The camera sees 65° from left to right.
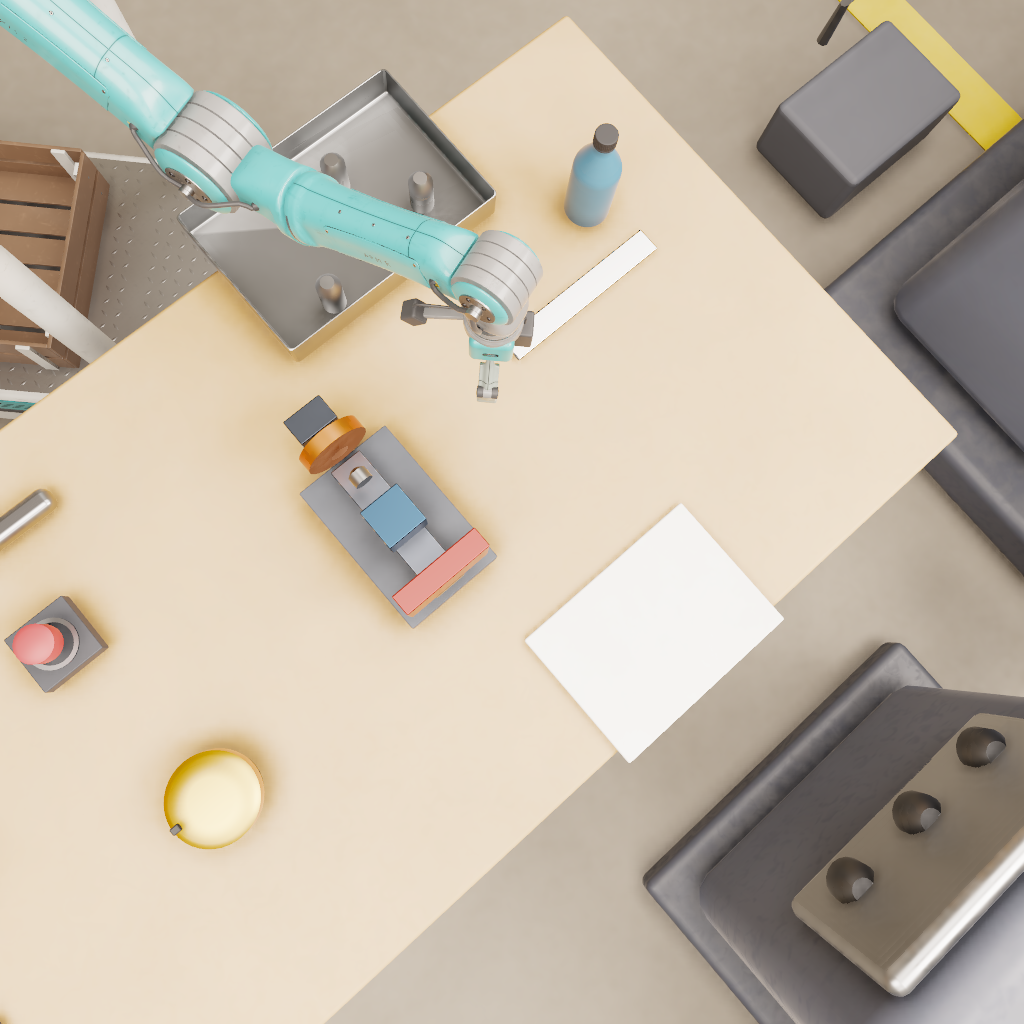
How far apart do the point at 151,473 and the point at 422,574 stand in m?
0.446

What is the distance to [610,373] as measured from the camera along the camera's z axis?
3.868 feet

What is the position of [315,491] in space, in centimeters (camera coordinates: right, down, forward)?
(-26.7, -2.8, 108.3)

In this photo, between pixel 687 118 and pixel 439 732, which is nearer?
pixel 439 732

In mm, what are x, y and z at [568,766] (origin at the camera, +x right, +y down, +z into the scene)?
(77, 347, 1087)

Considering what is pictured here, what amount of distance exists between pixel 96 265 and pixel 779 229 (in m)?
1.650

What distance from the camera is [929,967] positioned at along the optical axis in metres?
1.019

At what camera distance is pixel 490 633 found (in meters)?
1.108

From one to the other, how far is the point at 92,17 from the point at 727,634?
1048mm

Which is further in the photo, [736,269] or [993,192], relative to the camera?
[993,192]

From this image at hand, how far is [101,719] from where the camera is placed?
105.9 cm

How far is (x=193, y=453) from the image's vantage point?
1.123 meters

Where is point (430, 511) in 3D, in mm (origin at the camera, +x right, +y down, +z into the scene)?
(-111, -1, 1088)

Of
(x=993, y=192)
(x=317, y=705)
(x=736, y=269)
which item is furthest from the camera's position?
(x=993, y=192)

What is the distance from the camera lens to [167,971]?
101.7cm

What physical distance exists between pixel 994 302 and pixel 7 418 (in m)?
2.168

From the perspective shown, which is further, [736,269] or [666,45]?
[666,45]

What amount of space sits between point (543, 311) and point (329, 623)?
1.793ft

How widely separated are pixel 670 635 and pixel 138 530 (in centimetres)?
75.2

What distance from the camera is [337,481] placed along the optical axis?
1069 millimetres

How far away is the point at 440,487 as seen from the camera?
44.74 inches

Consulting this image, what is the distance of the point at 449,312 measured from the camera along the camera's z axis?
0.906 m

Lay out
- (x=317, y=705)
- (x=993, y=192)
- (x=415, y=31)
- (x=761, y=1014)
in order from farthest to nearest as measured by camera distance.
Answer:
1. (x=415, y=31)
2. (x=993, y=192)
3. (x=761, y=1014)
4. (x=317, y=705)
